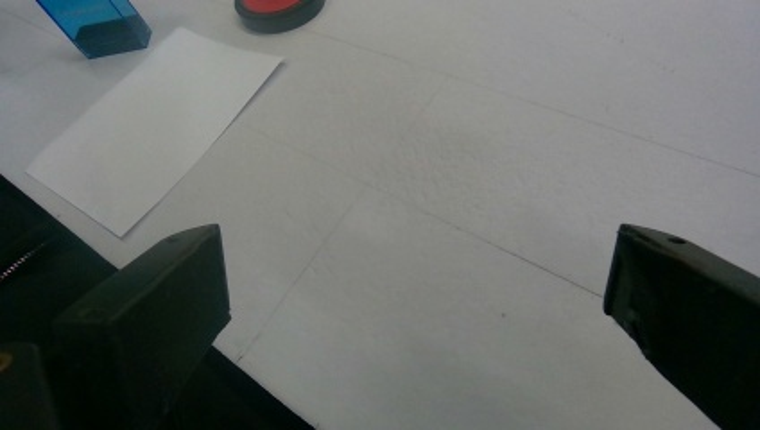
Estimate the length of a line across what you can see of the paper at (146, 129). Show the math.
Actual size ≈ 14.8 cm
Endpoints: (73, 203), (231, 46)
Apparent size = sqrt((231 - 73)^2 + (203 - 46)^2) = 223 px
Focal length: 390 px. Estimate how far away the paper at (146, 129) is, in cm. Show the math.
Depth = focal length * actual size / apparent size = 390 * 14.8 / 223 = 25.9 cm
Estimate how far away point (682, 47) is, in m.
0.228
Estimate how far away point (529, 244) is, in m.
0.182
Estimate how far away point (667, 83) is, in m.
0.217
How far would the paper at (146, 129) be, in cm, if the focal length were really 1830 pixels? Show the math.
Depth = focal length * actual size / apparent size = 1830 * 14.8 / 223 = 121.5 cm
